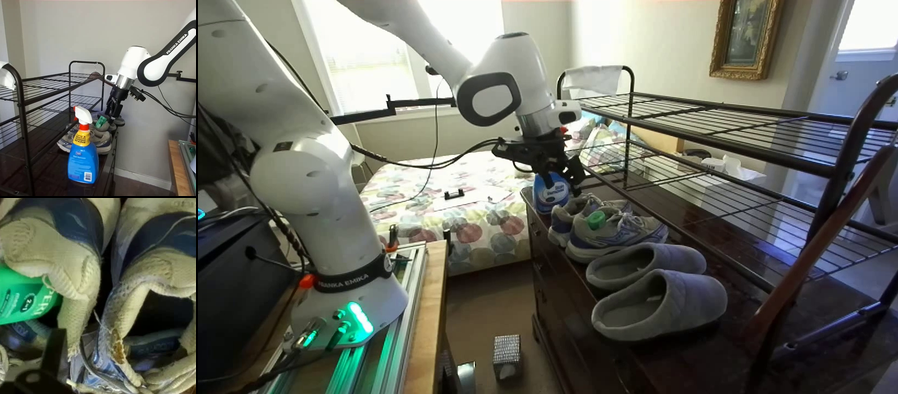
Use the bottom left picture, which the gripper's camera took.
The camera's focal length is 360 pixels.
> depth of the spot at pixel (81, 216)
The camera is 21.9 cm from the spot at pixel (81, 216).
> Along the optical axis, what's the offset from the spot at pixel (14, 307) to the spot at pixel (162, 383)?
The spot at pixel (162, 383) is 5.7 cm farther back.
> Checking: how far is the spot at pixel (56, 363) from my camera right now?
The camera is 12.6 cm from the spot at pixel (56, 363).
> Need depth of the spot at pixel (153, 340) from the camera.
I'd estimate 27.6 cm.
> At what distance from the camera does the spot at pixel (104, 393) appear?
The depth is 27.3 cm.
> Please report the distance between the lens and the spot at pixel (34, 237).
Close to 19.9 cm.
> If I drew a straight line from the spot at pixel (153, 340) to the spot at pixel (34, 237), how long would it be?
approx 12.8 cm
